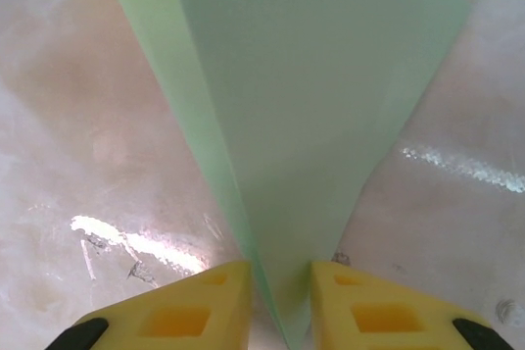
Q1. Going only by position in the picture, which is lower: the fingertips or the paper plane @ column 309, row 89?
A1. the fingertips

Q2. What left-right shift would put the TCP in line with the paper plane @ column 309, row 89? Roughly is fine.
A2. 7 mm right

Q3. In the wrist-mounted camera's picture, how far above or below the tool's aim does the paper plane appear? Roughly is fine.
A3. 40 mm up

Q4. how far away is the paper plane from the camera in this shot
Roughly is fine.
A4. approximately 98 mm

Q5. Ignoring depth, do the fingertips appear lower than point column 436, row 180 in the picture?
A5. yes

